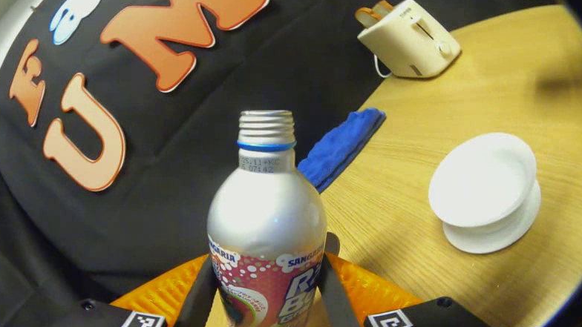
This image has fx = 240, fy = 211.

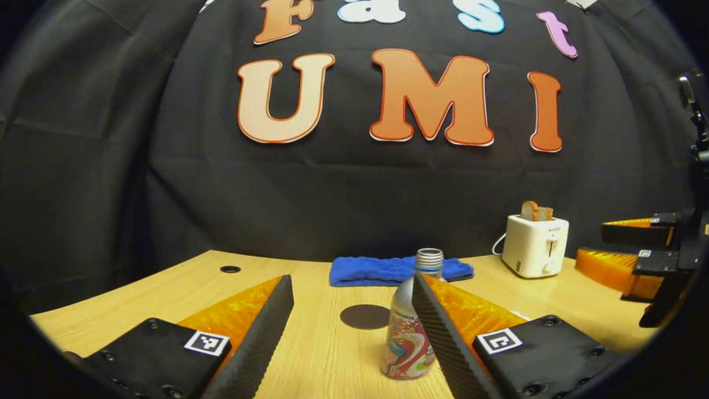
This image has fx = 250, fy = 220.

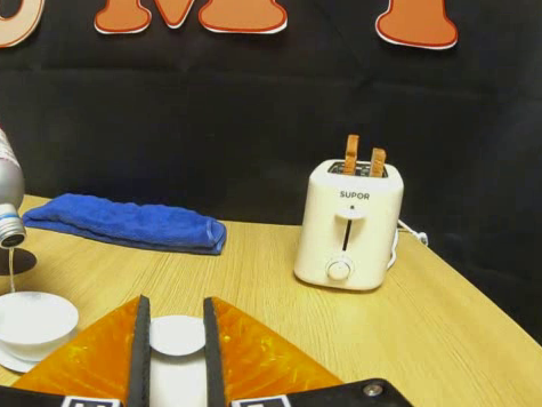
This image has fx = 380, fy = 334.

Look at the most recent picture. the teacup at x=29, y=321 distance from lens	8.8 in.
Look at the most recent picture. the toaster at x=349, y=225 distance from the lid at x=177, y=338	12.4 in.
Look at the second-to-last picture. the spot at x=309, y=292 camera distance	19.3 in.
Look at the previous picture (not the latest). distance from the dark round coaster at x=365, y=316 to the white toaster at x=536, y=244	17.0 in.
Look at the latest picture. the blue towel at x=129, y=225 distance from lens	22.1 in.
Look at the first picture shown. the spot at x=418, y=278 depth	5.9 in.
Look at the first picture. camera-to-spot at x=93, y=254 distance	20.2 in.
